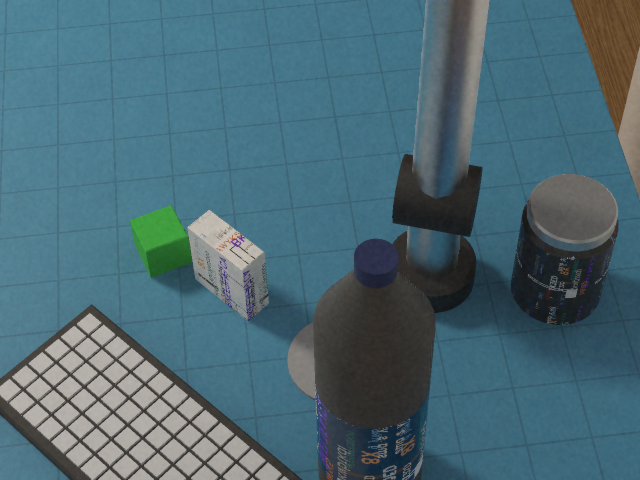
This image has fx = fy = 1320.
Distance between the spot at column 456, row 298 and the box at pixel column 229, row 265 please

I'd say 21.3 cm.

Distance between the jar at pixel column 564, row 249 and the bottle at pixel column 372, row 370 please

Somewhere around 28.4 cm.

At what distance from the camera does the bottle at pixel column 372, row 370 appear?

92.1 cm, roughly.

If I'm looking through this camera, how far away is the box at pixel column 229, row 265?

It's 117.9 cm away.

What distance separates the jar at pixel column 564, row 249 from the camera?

113.1 cm or so.

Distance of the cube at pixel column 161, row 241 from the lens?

Close to 123.5 cm.

